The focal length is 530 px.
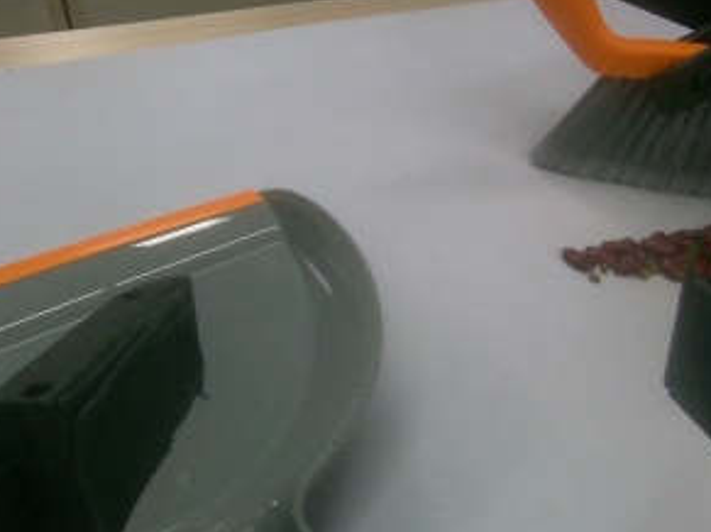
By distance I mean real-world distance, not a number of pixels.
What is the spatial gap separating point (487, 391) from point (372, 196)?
12.0 centimetres

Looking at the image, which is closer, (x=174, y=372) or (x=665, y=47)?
(x=174, y=372)

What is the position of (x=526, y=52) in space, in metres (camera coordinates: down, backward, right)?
(-0.181, -0.439, 0.145)

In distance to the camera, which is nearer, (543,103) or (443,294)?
(443,294)

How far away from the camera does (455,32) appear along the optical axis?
0.452 meters

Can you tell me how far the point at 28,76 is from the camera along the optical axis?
12.66 inches

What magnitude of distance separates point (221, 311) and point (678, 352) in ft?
0.520

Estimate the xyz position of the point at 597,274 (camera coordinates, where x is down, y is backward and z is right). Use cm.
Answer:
(0.4, -24.2, 11.3)

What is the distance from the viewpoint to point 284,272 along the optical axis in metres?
0.223

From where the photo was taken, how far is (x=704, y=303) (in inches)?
3.13

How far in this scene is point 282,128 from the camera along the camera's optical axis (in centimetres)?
31.0

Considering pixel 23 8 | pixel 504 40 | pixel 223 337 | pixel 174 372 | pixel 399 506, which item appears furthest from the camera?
pixel 23 8

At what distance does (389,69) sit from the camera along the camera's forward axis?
38.2 cm

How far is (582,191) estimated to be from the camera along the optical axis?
11.56 inches

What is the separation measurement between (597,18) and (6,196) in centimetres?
28.9

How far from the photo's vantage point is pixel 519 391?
193mm

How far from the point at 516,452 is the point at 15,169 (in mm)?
256

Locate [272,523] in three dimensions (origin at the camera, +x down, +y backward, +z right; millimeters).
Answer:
(73, -150, -23)

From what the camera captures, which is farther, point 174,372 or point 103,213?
point 103,213

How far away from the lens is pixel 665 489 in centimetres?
17.0

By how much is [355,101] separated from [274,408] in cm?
22.6

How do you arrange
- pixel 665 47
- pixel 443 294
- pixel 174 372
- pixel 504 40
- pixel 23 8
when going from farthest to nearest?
pixel 23 8
pixel 504 40
pixel 665 47
pixel 443 294
pixel 174 372

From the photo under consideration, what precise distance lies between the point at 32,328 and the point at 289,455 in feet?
0.335
